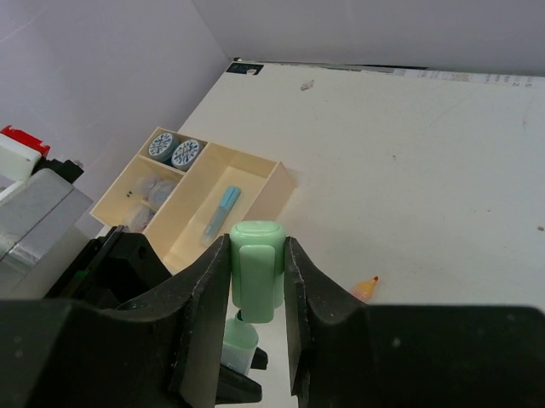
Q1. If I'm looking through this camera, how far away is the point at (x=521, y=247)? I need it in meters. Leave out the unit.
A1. 0.382

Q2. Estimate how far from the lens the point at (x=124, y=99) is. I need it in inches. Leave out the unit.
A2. 28.3

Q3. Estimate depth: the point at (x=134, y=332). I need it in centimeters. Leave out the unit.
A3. 4.5

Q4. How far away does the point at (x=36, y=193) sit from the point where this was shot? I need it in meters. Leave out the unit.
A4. 0.126

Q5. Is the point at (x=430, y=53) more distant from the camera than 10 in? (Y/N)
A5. Y.

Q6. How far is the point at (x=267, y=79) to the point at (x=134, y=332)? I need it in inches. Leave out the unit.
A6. 30.2

